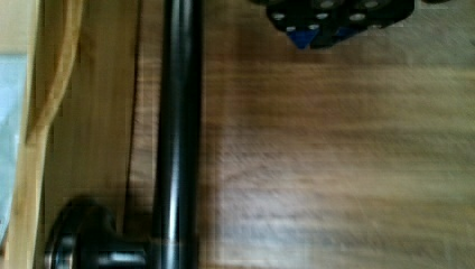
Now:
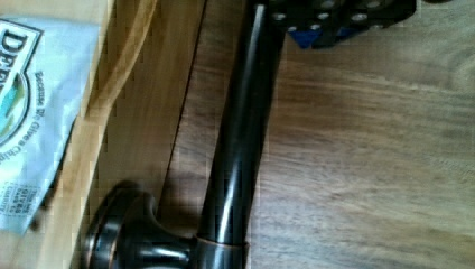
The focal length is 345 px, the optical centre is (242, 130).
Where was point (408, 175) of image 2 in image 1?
[291, 147]
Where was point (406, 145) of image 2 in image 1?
[286, 120]
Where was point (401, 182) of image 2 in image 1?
[286, 154]
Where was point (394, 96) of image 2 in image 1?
[272, 79]
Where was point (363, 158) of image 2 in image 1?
[251, 138]
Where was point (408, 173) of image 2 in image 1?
[291, 145]
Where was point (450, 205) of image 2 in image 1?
[331, 168]
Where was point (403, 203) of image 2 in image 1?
[290, 173]
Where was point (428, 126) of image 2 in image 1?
[304, 100]
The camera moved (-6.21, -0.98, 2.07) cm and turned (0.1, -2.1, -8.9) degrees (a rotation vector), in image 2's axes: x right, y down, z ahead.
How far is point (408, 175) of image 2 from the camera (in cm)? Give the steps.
Match in image 1: (291, 147)
Lens distortion: small
Corrected for the turn = (291, 147) rotated by (-0.1, 2.1, 8.9) degrees = (301, 156)
Parallax in x = 301 − 408 = -107 px
Pixels from centre = 301 − 242 = 59 px
Depth = (focal length × move right − pixels from centre × move ahead) ÷ parallax = (345 × (-6.21) − 59 × 2.07) ÷ (-107) = (-2142.45 − 122.13) ÷ (-107) = -2264.58 ÷ (-107) = 21.2 cm
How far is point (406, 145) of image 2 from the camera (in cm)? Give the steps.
Match in image 1: (286, 120)
Lens distortion: small
Corrected for the turn = (286, 120) rotated by (-0.1, 2.1, 8.9) degrees = (300, 128)
Parallax in x = 300 − 406 = -106 px
Pixels from centre = 300 − 242 = 58 px
Depth = (focal length × move right − pixels from centre × move ahead) ÷ parallax = (345 × (-6.21) − 58 × 2.07) ÷ (-106) = (-2142.45 − 120.06) ÷ (-106) = -2262.51 ÷ (-106) = 21.3 cm
